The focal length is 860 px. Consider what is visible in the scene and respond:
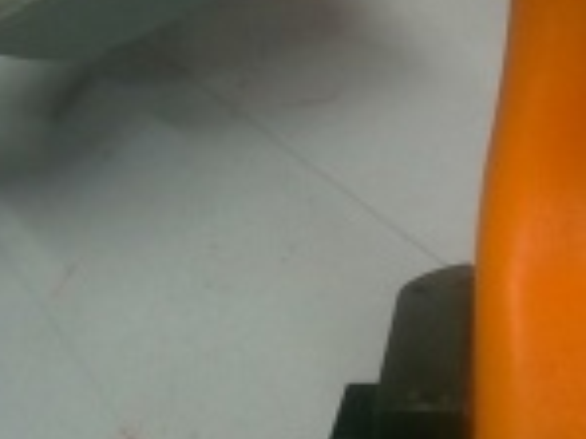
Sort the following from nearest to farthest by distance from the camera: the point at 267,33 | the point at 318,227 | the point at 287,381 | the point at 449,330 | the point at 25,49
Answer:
the point at 449,330 → the point at 287,381 → the point at 318,227 → the point at 25,49 → the point at 267,33

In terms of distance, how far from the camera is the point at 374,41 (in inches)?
12.02

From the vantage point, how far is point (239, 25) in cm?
35.1

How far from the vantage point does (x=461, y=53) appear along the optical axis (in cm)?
28.0

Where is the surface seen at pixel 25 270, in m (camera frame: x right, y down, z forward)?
(-0.088, 0.018, 0.317)

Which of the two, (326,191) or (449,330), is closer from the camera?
(449,330)

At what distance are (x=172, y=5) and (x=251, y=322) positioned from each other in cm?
10.7

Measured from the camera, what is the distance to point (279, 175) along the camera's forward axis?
28.6cm

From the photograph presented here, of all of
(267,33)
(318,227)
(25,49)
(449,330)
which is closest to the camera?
(449,330)

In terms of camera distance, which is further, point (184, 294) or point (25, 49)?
point (25, 49)

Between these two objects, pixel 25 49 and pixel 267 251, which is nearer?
pixel 267 251

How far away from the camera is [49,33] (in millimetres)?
295

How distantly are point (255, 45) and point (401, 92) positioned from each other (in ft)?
0.25

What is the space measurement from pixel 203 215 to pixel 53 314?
0.06 m

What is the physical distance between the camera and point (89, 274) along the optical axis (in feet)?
0.98

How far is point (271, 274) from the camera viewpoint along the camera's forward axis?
259 millimetres

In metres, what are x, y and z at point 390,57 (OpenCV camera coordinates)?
(0.033, -0.055, 0.296)

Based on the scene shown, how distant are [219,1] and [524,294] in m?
0.31

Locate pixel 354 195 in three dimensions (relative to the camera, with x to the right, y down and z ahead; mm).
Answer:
(19, -7, 263)

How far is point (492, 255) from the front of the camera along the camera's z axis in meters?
0.09

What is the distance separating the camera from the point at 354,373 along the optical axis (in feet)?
0.73

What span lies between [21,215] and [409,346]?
0.27 m
